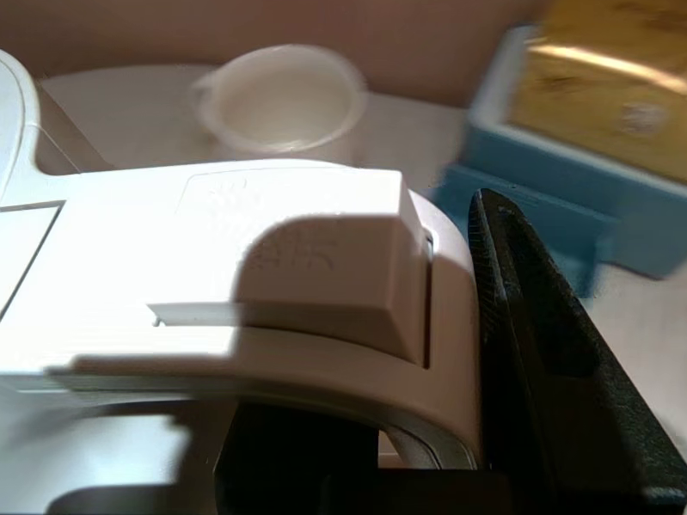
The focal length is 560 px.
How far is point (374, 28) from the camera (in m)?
0.431
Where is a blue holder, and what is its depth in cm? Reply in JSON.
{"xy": [596, 205], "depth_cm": 34.3}
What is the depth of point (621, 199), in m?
0.331
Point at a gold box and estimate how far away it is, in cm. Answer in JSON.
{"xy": [653, 76], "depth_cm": 27.8}
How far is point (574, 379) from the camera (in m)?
0.071
